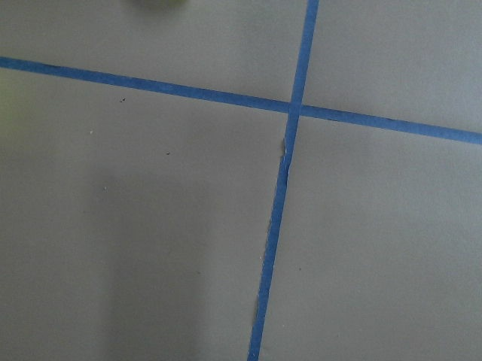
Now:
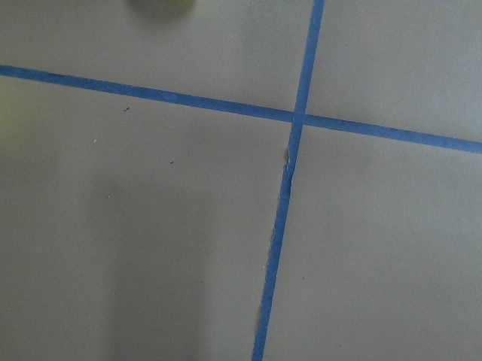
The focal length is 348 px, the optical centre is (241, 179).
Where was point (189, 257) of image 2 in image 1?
[186, 248]
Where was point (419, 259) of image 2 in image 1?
[416, 249]
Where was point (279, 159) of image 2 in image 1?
[275, 150]
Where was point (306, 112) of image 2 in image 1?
[303, 102]
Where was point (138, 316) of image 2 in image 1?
[135, 308]
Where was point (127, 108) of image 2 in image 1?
[123, 99]
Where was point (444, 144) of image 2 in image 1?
[441, 134]
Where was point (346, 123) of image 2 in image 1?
[343, 114]
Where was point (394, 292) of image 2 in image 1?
[391, 282]
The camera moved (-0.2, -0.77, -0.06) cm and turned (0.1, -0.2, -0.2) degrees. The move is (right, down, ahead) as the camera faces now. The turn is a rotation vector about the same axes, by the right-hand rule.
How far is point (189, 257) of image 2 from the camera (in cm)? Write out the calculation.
Same point in image 1: (186, 248)
Lens distortion: small
Without the rotation = (186, 248) rotated by (-0.1, 0.2, 0.2) degrees = (187, 248)
Shift in y = 248 − 257 = -9 px, too small to triangulate
Estimated depth ≈ 32.7 cm
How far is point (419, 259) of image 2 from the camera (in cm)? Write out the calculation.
Same point in image 1: (416, 249)
Lens distortion: small
Without the rotation = (416, 249) rotated by (-0.1, 0.2, 0.2) degrees = (417, 250)
Shift in y = 250 − 259 = -9 px, too small to triangulate
Estimated depth ≈ 32.4 cm
